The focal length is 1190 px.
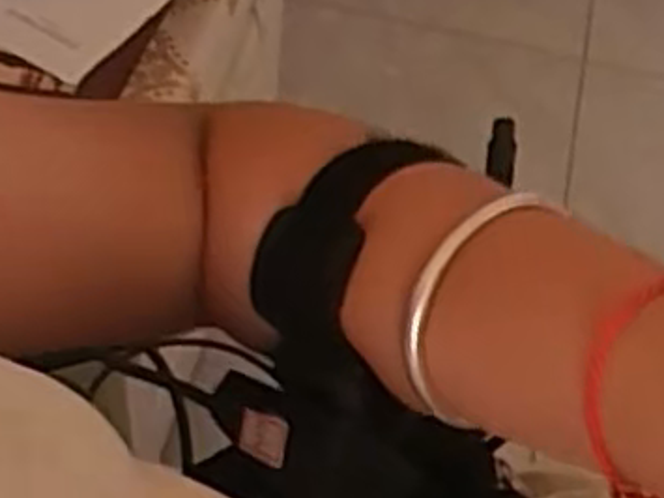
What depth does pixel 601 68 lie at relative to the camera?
1306 mm

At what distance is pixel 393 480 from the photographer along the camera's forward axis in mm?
397

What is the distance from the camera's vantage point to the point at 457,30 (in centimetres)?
130.3

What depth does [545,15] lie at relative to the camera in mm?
1301

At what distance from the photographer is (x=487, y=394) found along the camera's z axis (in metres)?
0.30

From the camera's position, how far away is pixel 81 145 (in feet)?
1.06
